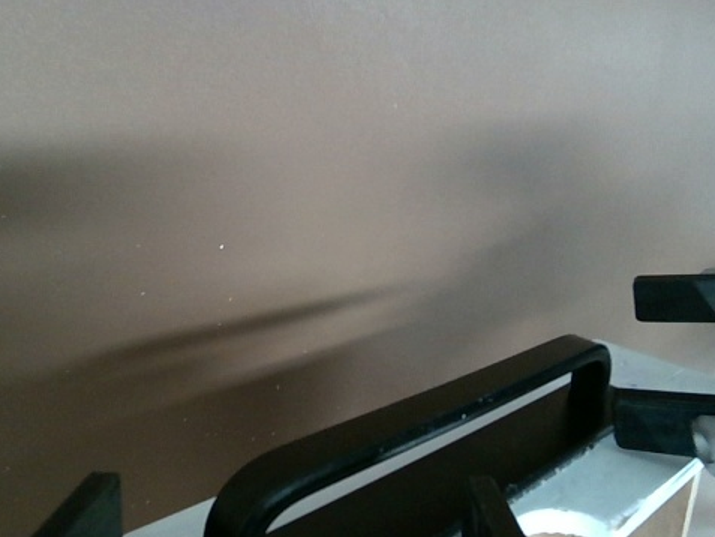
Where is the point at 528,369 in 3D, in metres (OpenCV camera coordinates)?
(0.063, 0.037, 0.217)

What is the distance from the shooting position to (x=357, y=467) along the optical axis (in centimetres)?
16.1

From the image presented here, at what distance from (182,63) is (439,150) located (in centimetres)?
17.2

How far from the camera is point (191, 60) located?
236 millimetres

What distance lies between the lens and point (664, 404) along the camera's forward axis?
234mm

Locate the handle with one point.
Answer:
[415, 458]

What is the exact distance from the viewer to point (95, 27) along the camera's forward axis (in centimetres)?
20.8

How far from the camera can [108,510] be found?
14.1 cm

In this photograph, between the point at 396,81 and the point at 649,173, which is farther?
the point at 649,173

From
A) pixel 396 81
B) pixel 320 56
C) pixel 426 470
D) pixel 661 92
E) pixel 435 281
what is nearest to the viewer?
pixel 426 470

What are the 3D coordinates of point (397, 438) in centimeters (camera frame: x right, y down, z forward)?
(1.2, 5.0, 17.3)

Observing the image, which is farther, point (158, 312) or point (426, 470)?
point (158, 312)

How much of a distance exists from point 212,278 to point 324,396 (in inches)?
4.46

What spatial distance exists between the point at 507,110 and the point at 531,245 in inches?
4.49

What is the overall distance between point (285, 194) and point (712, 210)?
24.76 inches

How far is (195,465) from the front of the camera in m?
0.292

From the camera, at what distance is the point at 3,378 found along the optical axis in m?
0.218

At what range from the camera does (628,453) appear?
0.236 metres
